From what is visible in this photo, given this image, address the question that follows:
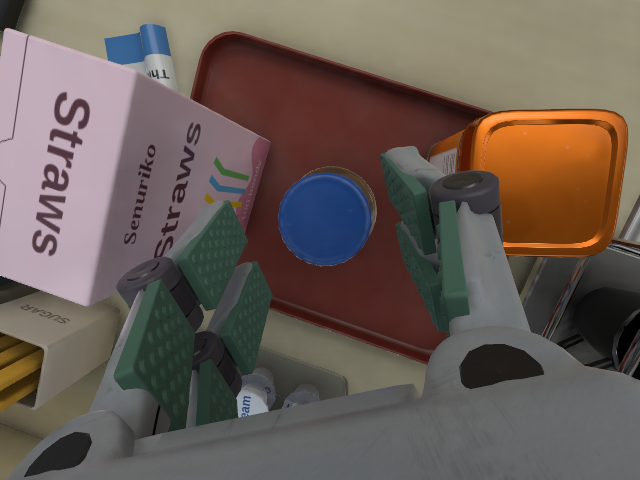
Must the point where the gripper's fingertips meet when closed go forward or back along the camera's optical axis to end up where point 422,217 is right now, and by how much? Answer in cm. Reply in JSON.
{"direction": "back", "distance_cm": 3.9}

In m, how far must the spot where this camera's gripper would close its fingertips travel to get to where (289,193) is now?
0.051

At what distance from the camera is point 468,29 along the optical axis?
0.900ft

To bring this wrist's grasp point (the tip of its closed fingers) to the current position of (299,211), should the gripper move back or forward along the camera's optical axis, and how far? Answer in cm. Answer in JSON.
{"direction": "forward", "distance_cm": 4.1}

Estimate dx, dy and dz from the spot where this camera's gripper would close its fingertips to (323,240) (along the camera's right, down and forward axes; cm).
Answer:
(0.1, -0.4, 4.2)

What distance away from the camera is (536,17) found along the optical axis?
0.880 feet

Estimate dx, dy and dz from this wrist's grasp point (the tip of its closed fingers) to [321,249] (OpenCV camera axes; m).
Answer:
(0.000, 0.001, 0.043)

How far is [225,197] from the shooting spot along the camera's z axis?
23.5 centimetres

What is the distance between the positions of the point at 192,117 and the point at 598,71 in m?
0.314

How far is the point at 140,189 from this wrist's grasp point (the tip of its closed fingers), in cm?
7.8

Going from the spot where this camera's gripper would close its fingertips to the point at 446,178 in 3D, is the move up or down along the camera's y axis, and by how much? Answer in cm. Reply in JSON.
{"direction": "up", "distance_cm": 1.9}

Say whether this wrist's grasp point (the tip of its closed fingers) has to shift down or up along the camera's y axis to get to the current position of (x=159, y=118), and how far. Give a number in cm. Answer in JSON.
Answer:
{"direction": "up", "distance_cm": 5.2}

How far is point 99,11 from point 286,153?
0.210 m

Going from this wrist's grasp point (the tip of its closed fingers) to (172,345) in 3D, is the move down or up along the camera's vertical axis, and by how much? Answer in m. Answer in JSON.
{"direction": "down", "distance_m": 0.020}

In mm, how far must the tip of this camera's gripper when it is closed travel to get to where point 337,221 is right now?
43

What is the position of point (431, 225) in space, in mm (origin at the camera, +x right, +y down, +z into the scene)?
(30, -4, 91)

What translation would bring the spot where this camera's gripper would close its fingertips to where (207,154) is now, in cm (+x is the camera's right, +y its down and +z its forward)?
(-6.2, -5.1, 5.7)

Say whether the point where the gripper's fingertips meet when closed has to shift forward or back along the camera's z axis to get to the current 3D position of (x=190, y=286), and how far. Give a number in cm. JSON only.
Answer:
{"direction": "back", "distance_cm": 2.3}

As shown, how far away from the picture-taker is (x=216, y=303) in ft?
0.346

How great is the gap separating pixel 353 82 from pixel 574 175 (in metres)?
0.182
